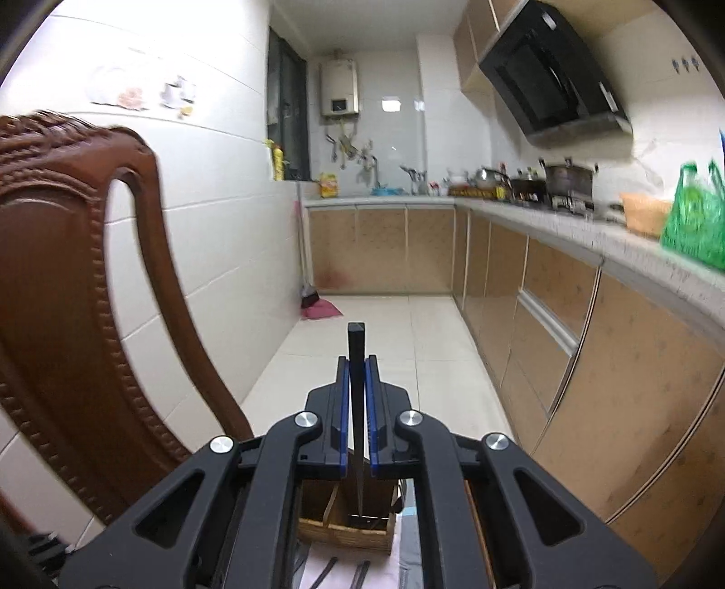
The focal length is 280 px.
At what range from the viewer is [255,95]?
3.634ft

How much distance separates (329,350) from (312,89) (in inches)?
91.98

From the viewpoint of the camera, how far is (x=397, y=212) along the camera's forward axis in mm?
2001

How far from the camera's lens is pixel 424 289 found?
221.3 centimetres

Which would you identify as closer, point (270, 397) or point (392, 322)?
point (270, 397)

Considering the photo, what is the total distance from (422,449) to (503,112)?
2371 millimetres

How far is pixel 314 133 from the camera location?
2.29 metres

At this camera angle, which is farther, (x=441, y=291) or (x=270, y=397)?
(x=441, y=291)

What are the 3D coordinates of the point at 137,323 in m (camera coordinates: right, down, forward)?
(-0.611, 0.080, 0.589)

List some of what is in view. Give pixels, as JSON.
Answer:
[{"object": "holder", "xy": [346, 521]}]

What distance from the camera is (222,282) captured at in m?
1.03

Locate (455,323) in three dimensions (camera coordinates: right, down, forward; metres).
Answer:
(0.640, 0.195, 1.773)

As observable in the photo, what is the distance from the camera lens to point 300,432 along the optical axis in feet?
0.23

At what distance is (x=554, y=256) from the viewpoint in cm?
65.4

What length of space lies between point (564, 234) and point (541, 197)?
835 mm

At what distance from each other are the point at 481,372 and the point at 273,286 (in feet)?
3.96

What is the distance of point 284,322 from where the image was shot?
5.471 ft

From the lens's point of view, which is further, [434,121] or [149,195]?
[434,121]
